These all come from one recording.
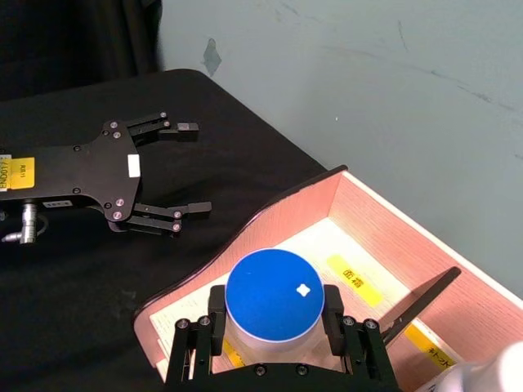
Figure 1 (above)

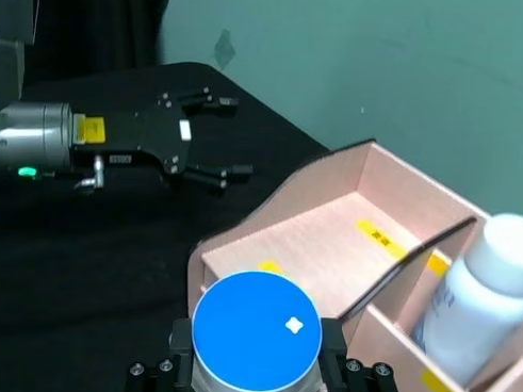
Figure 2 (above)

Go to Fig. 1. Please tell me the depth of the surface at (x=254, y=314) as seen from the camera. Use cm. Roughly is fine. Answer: About 14 centimeters.
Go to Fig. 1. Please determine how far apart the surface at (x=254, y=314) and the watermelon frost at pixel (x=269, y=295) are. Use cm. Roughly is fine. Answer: About 1 centimeter.
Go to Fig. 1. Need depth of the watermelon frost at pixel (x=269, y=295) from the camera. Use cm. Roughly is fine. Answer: About 15 centimeters.
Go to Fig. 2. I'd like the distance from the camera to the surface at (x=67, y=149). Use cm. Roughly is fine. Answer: About 32 centimeters.
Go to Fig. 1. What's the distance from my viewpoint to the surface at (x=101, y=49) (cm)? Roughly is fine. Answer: About 77 centimeters.
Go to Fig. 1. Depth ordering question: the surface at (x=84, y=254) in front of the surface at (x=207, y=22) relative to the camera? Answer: Yep.
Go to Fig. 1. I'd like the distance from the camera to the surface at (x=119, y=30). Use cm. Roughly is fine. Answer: About 73 centimeters.
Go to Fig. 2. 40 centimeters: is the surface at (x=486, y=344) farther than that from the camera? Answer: Nope.
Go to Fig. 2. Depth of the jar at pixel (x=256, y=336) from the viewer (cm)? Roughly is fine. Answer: About 15 centimeters.
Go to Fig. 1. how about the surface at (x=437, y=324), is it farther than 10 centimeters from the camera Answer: Yep.
